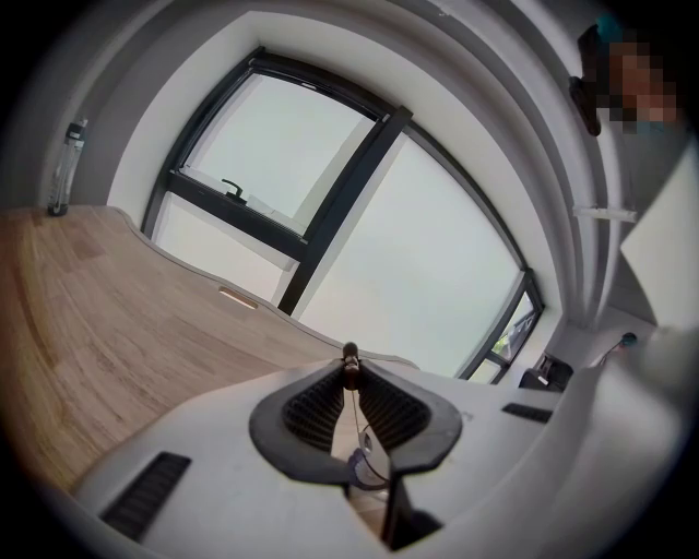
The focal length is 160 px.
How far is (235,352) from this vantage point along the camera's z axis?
246 mm

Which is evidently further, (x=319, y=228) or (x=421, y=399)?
(x=319, y=228)

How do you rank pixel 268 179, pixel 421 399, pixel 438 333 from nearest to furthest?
pixel 421 399, pixel 268 179, pixel 438 333

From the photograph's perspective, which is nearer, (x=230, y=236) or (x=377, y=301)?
(x=230, y=236)

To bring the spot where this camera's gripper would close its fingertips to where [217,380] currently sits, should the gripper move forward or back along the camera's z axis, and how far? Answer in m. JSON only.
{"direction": "forward", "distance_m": 0.070}

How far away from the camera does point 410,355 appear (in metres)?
1.10

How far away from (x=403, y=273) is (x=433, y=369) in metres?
0.93

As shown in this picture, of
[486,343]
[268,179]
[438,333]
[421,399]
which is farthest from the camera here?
[486,343]

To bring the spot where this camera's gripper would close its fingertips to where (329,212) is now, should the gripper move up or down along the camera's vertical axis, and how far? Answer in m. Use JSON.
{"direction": "up", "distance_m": 0.338}

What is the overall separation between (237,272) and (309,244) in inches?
16.32

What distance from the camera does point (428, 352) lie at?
1128 mm

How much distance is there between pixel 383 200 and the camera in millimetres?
805

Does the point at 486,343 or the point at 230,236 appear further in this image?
the point at 486,343

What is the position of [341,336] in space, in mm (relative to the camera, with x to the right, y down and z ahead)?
(-47, 348, 955)

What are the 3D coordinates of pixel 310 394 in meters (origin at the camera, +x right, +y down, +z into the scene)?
(-0.017, 0.052, 0.064)

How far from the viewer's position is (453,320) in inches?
43.26

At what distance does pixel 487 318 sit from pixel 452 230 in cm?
91.1

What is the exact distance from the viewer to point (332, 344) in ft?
1.49

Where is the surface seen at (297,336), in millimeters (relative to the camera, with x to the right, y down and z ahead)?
(-132, 149, 399)

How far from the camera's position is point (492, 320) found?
1213mm

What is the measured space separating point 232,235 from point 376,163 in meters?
0.76

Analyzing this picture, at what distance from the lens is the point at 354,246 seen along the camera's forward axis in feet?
2.75

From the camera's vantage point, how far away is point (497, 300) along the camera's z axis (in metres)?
1.17

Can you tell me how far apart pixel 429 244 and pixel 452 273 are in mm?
284

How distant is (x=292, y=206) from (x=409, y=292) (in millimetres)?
801

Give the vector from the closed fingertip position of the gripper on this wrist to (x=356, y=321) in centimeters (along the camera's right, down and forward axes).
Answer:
(3.6, 19.8, 83.7)

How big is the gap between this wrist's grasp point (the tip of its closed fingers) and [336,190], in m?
0.71
